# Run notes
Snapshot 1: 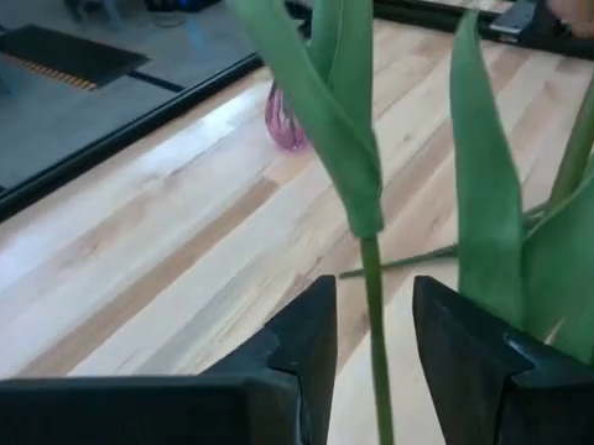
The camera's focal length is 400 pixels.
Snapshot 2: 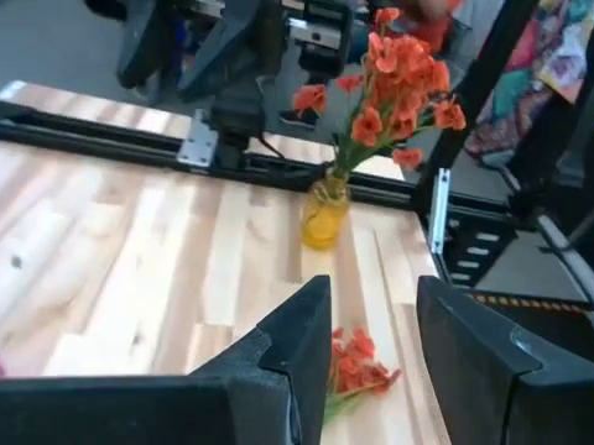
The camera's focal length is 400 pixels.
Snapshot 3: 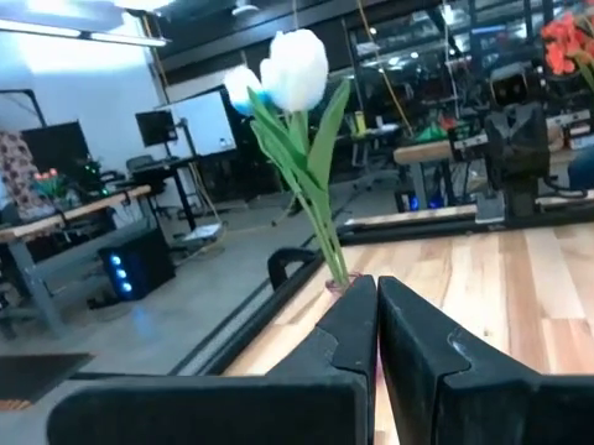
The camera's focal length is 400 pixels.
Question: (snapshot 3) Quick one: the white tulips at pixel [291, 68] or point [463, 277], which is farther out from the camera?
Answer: Point [463, 277], it's more distant.

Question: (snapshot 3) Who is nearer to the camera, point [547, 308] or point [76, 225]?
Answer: I'd say point [547, 308].

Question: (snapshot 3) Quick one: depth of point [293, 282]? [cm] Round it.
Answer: 68 cm, roughly.

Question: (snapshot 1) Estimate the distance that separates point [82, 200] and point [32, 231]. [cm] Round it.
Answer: They're about 6 cm apart.

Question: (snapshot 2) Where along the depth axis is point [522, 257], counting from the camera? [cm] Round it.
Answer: Somewhere near 216 cm.

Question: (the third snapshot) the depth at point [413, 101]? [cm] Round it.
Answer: Roughly 447 cm from the viewpoint.

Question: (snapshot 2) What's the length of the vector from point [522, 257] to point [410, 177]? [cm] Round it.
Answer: About 171 cm, straight-line.

